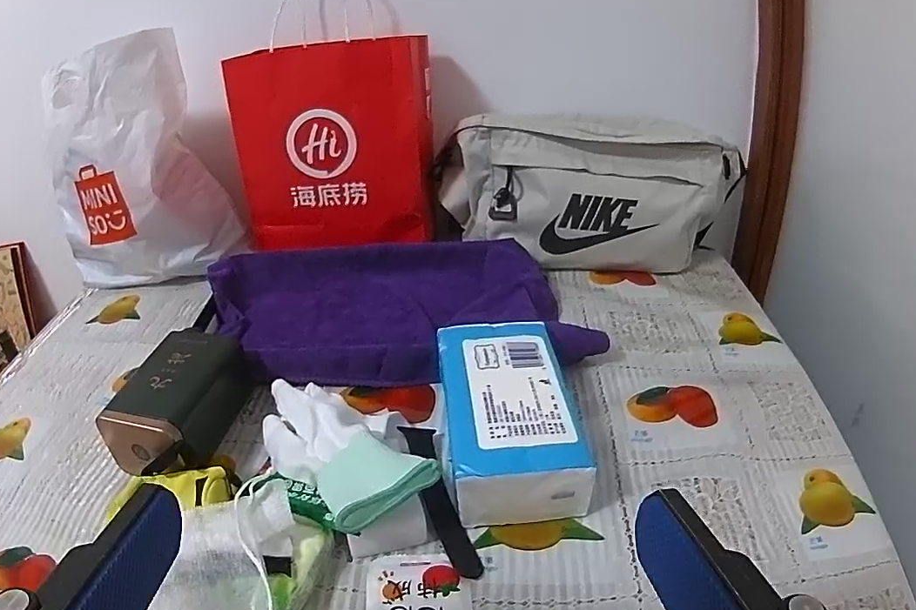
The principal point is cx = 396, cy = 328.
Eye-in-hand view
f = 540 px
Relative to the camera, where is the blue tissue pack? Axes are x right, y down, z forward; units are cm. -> (6.7, 6.5, 32.6)
